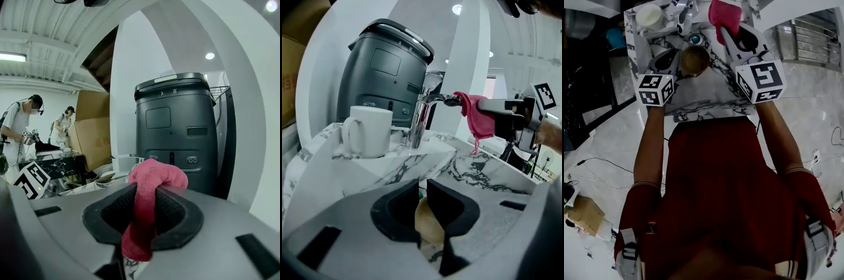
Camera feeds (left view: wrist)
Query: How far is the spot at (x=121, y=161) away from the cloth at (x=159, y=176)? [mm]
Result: 702
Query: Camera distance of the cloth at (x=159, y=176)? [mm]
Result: 100
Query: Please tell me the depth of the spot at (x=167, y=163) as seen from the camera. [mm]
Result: 508
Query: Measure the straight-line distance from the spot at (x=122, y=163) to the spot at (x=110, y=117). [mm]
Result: 418
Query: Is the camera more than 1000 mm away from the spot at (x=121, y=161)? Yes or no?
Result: No
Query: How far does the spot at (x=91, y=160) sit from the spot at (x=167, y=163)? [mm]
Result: 648
